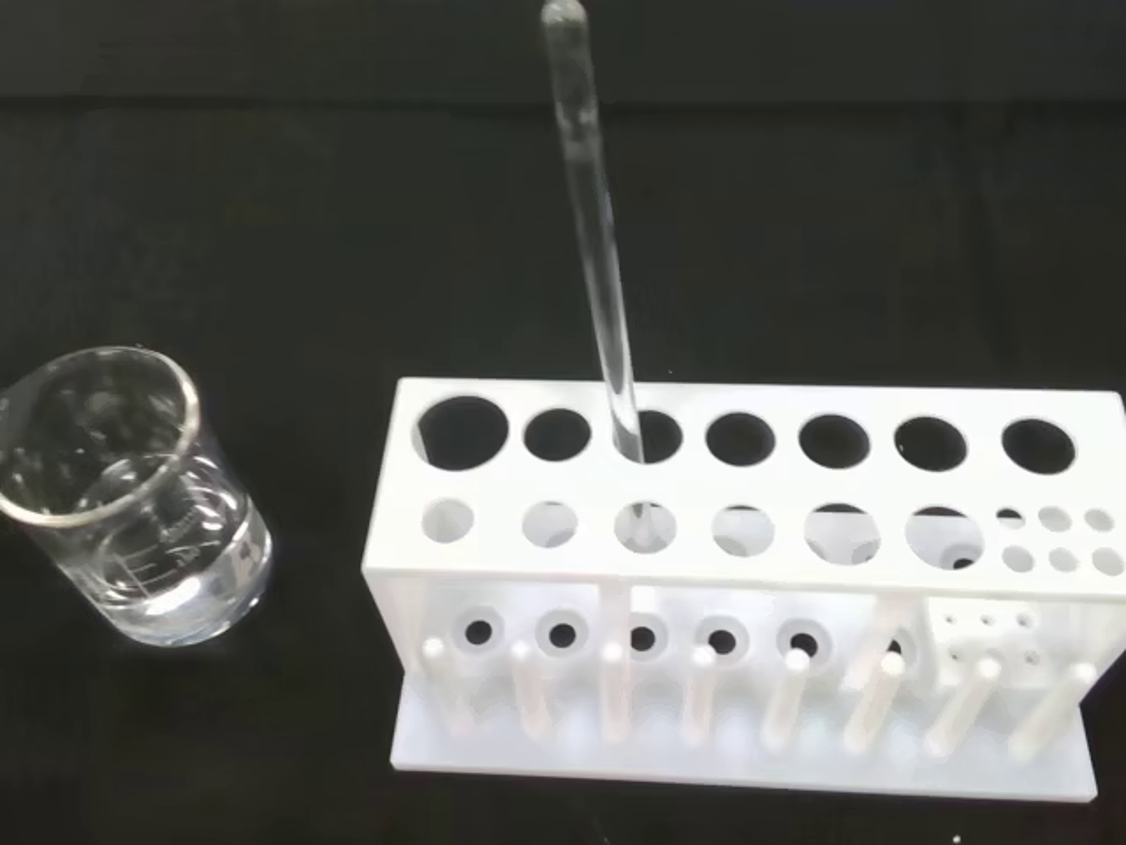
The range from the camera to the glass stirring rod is 31.6 centimetres.
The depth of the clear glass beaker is 38.3 centimetres.
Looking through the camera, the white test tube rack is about 30.3 centimetres away.
